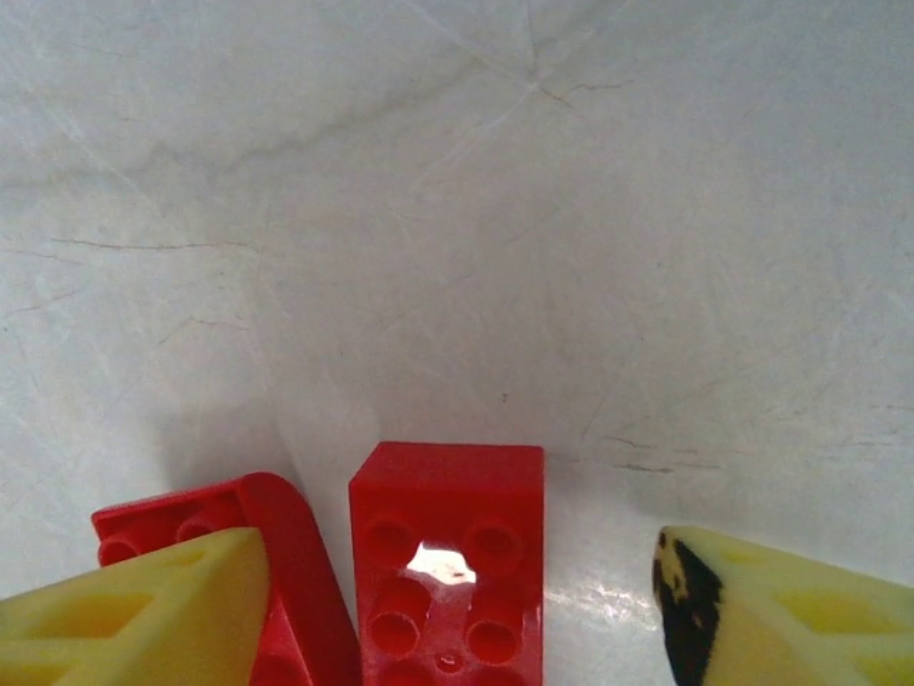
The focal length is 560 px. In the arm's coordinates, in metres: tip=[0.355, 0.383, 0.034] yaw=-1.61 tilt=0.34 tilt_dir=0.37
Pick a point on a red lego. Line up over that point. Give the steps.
Red lego: pixel (446, 515)
Where the gripper would land: (459, 556)
Offset right in the picture: about -0.001 m
Offset up in the picture: about 0.008 m
Picture right, in the arm's axes = (cos(yaw), sin(yaw)) = (cos(-1.61), sin(-1.61)) = (-0.039, -0.999)
Picture up, in the arm's axes = (-sin(yaw), cos(yaw)) = (0.999, -0.039)
Move = offset right * picture right + offset up * picture up = -0.001 * (-0.039, -0.999) + 0.008 * (0.999, -0.039) = (0.008, 0.001) m
Target = tip + move = (0.355, 0.383) + (0.008, 0.001) = (0.363, 0.384) m
Length of the move = sqrt(0.008^2 + 0.001^2) = 0.008 m
Lined up before moving (within 0.02 m)? 0.008 < 0.02, so yes
